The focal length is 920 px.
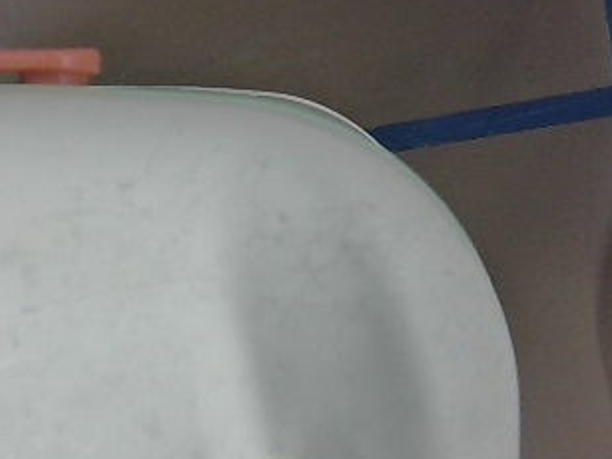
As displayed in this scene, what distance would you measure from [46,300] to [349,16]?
199 millimetres

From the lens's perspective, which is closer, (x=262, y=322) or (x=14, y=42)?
(x=262, y=322)

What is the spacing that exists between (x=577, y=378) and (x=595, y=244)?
0.050m

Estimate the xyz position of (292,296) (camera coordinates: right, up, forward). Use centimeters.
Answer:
(-0.2, -1.1, 15.1)

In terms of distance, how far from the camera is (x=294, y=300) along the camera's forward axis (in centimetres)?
15.1

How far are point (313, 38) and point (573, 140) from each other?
0.316 feet

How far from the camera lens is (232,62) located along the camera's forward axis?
32.5cm

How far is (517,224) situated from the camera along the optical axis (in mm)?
332

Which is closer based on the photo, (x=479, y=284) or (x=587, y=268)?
(x=479, y=284)

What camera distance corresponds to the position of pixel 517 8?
0.319 m

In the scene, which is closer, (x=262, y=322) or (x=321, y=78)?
(x=262, y=322)

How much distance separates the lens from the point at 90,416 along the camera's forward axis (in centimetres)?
15.2

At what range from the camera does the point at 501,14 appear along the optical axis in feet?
1.047

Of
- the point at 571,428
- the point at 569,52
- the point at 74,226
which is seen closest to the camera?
the point at 74,226

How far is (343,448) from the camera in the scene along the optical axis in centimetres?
15.5

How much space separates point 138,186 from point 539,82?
0.682ft

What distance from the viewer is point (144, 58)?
1.067 ft

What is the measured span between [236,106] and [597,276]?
8.35 inches

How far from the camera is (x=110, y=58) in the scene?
32.6 centimetres

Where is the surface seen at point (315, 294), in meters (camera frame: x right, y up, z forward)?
(0.002, -0.011, 0.151)

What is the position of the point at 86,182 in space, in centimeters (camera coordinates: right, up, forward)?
(-3.6, 0.8, 15.0)

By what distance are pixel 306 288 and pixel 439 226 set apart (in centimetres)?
2.8

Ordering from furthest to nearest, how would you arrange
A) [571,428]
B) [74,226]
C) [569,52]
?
[571,428] > [569,52] > [74,226]
